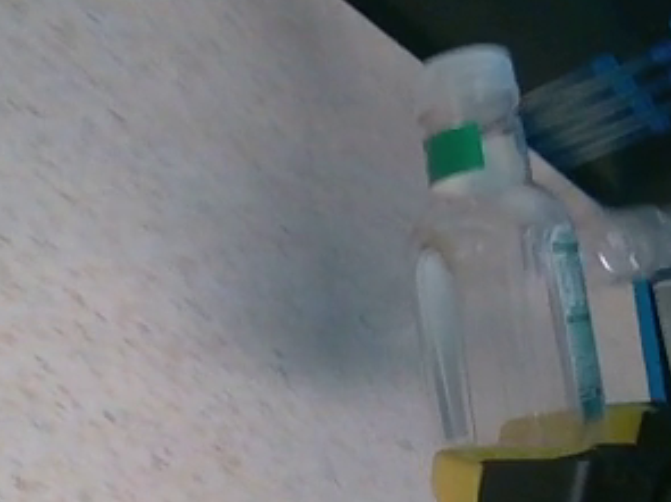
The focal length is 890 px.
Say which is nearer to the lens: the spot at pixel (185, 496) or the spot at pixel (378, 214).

the spot at pixel (185, 496)

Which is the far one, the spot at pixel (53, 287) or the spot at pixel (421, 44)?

the spot at pixel (421, 44)

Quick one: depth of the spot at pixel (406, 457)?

about 49 cm

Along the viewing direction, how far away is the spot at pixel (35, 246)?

about 34 cm

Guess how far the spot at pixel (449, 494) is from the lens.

about 32 cm

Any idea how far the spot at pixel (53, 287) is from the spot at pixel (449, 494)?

about 17 cm

